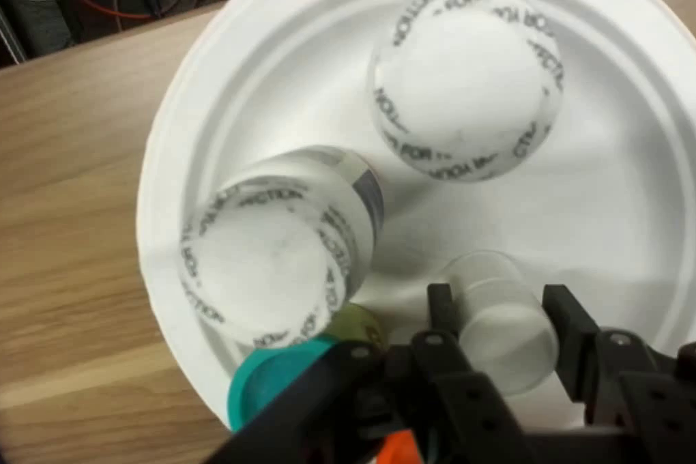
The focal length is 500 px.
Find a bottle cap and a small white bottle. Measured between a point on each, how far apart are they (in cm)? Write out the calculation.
Bottle cap: at (460, 82), depth ≈ 10.2 cm
Small white bottle: at (505, 327), depth ≈ 14.7 cm
Gap across the image ≈ 6.0 cm
Depth gap = 14.7 - 10.2 = 4.5 cm
Total distance = sqrt(gap across the image^2 + depth gap^2) = sqrt(6.0^2 + 4.5^2) = 7.5 cm
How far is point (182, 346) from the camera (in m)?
0.190
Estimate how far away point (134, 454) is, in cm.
22.7
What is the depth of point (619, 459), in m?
0.089
